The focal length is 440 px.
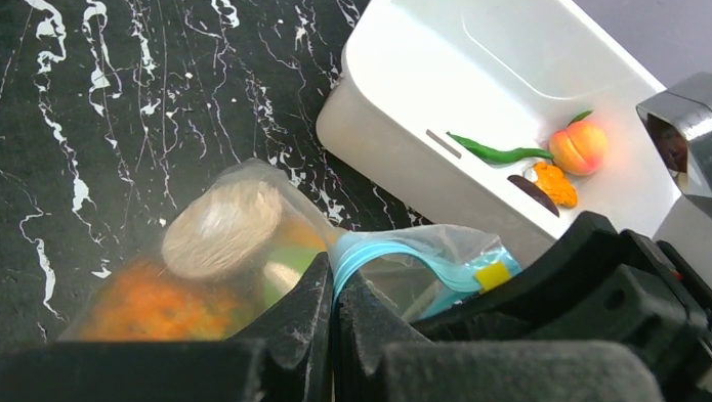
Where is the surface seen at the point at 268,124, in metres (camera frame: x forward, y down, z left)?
(0.456, -0.079, 0.090)

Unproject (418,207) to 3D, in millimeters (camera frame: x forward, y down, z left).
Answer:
(490, 7, -68)

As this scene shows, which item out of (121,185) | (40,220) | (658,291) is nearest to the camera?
(658,291)

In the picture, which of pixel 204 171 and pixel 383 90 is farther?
pixel 204 171

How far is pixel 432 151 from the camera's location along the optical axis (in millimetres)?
357

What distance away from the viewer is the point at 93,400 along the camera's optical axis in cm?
3.0

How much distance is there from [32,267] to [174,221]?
107 millimetres

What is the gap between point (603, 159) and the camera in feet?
2.041

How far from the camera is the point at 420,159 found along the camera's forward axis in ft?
1.318

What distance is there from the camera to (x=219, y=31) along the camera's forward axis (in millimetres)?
463

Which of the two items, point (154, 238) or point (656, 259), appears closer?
point (656, 259)

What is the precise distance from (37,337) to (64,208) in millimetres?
99

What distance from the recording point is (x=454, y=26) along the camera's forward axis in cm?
59.5

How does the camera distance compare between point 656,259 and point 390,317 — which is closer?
point 390,317

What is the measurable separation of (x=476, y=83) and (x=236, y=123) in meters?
0.356

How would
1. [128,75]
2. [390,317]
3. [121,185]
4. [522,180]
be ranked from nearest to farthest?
[390,317]
[121,185]
[128,75]
[522,180]

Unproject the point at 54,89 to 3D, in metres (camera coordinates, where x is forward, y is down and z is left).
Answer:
(0.367, -0.095, 0.257)

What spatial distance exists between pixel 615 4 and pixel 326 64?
49.5 cm

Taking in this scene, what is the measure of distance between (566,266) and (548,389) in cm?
15.6

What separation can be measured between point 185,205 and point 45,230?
108 mm

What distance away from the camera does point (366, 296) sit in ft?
0.349

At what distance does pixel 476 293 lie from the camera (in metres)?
0.197

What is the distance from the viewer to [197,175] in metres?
0.404
